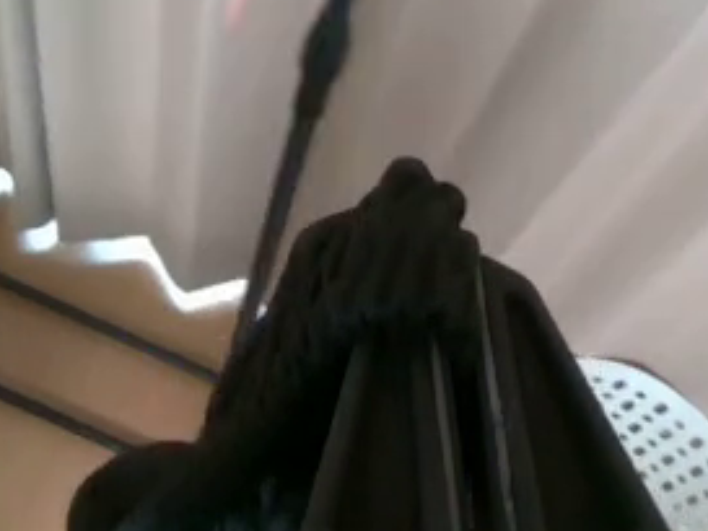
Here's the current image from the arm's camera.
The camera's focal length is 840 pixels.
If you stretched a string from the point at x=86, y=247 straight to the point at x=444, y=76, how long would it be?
about 75.6 cm

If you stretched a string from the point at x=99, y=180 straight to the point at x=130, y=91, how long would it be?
about 19.6 cm

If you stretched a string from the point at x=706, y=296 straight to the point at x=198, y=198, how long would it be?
about 67.2 cm

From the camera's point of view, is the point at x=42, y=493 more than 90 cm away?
yep

